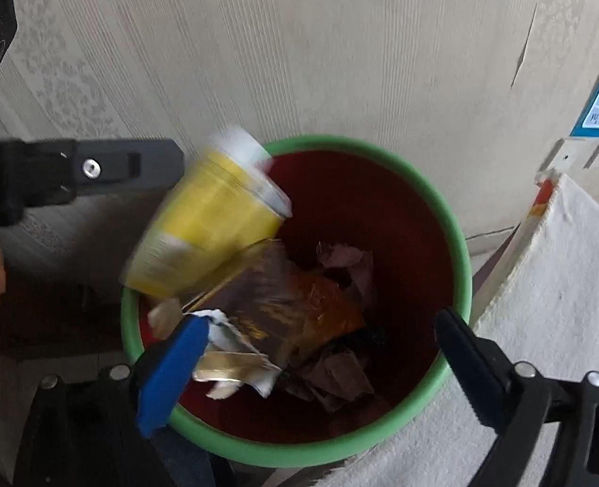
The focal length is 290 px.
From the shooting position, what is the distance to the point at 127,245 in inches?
16.80

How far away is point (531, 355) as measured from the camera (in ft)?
0.485

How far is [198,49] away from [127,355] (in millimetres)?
235

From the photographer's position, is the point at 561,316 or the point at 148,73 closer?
the point at 561,316

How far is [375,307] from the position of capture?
1.051 feet

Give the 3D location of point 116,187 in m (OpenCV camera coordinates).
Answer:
(-0.065, -0.019, 0.086)

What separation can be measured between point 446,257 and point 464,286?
0.028 metres

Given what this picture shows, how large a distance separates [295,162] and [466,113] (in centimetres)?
21.6

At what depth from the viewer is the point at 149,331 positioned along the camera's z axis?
18.3 centimetres

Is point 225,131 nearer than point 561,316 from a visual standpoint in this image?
No

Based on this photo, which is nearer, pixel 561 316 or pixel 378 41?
pixel 561 316

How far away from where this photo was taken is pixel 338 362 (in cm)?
30.2

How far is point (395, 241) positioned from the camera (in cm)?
25.3

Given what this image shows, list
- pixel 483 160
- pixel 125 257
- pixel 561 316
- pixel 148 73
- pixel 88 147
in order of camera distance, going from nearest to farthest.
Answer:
pixel 88 147
pixel 561 316
pixel 148 73
pixel 483 160
pixel 125 257

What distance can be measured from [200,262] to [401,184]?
157mm

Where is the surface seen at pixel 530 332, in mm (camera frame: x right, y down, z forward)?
(168, 69, 156)

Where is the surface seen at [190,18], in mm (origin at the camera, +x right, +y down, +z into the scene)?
(-91, -173, 164)

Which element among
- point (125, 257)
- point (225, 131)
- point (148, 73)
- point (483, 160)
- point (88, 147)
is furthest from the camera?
point (125, 257)

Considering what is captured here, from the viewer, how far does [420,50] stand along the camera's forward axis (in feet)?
0.680

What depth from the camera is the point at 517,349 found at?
15.3 centimetres

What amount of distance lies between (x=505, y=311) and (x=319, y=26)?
0.265 meters

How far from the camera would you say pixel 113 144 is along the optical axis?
0.261 feet

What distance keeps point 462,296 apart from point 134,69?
1.011ft
